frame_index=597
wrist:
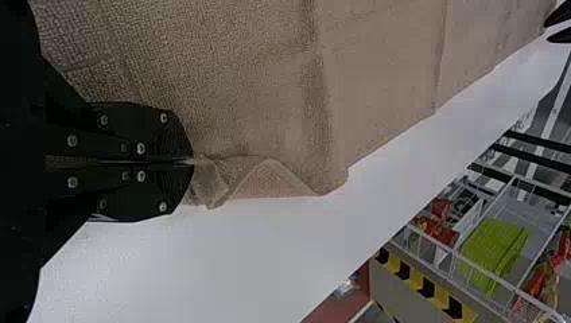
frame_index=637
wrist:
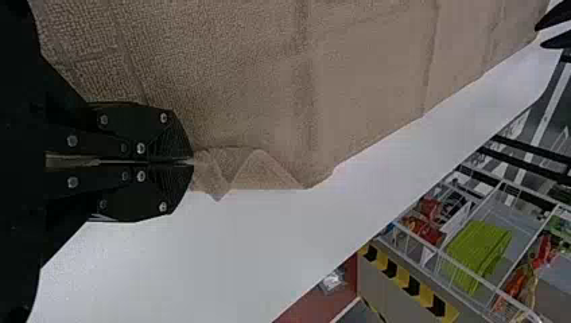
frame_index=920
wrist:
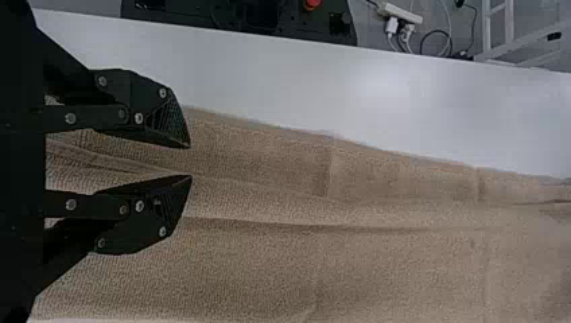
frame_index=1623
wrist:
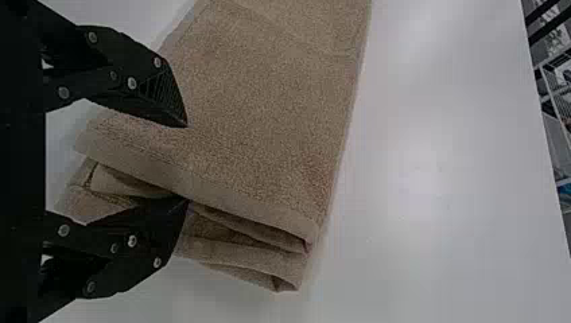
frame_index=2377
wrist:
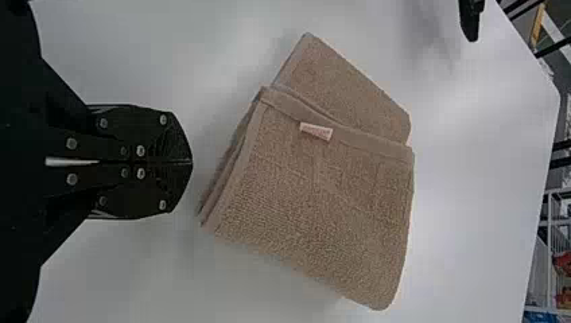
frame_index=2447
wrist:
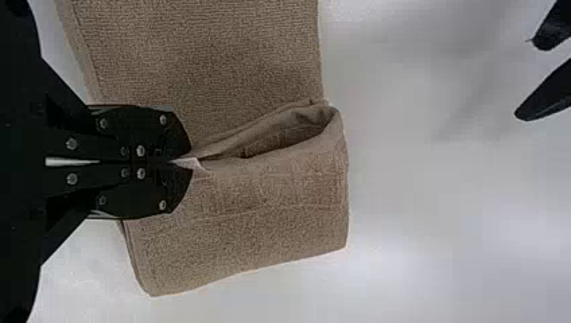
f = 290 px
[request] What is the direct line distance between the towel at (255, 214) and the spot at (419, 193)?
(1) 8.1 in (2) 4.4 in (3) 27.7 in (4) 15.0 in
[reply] 1
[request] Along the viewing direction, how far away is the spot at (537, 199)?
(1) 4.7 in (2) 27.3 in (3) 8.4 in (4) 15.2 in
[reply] 4
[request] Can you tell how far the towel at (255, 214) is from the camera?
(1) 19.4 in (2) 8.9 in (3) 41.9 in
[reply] 2
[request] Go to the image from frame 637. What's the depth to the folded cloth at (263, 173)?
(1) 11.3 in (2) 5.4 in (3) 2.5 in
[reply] 1
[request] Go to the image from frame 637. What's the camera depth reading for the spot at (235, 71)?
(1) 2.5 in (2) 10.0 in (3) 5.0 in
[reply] 2
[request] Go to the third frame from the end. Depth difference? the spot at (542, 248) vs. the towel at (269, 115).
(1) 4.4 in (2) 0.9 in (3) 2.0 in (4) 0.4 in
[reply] 3
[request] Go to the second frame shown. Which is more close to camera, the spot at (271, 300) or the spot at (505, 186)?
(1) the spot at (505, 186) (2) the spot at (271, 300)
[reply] 2
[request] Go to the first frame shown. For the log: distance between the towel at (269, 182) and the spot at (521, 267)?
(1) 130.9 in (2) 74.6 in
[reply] 2
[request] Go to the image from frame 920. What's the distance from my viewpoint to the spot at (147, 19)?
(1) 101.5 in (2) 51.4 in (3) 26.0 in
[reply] 3
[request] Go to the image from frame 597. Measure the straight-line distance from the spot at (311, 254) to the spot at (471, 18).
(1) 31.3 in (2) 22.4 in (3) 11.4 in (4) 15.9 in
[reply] 4
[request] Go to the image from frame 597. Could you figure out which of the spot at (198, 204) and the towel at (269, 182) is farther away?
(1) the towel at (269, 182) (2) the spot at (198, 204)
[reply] 1
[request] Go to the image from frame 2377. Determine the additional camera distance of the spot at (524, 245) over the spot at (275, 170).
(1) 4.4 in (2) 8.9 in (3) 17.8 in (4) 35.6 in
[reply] 2
